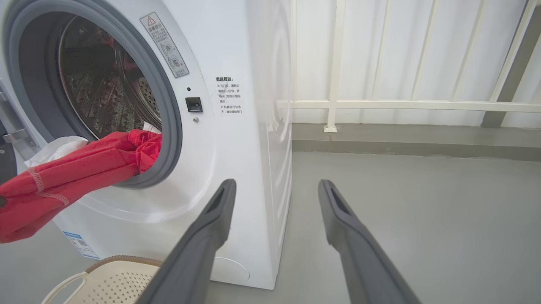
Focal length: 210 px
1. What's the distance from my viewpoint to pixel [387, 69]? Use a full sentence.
The distance between the camera and pixel [387, 69] comes out to 40.4 in.
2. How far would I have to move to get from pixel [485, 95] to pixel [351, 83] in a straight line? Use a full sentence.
The direct distance between pixel [485, 95] and pixel [351, 83] works out to 27.2 in.
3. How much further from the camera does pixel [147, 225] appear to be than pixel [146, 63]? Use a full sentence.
The front-to-back separation from pixel [146, 63] back to pixel [147, 225] is 6.3 in.
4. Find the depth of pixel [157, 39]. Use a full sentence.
In this image, the depth of pixel [157, 39] is roughly 10.2 in.
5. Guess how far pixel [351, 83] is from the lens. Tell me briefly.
Pixel [351, 83] appears at a camera distance of 42.9 in.
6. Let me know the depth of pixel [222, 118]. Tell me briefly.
The picture puts pixel [222, 118] at a depth of 11.0 in.
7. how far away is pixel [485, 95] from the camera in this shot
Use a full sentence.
Seen from the camera, pixel [485, 95] lies at a depth of 39.8 in.
